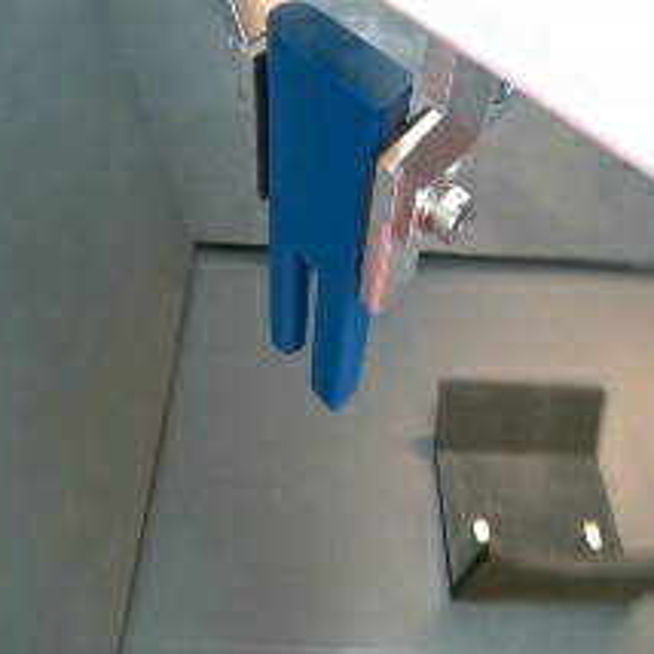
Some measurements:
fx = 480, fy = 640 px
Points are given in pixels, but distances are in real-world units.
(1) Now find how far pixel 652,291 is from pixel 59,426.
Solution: 49.7 centimeters
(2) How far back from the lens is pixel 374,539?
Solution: 33.2 centimeters
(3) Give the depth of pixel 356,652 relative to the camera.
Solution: 29.9 centimeters
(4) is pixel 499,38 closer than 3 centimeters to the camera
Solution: No
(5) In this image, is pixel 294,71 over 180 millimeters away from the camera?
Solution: No
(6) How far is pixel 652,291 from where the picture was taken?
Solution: 45.3 centimeters
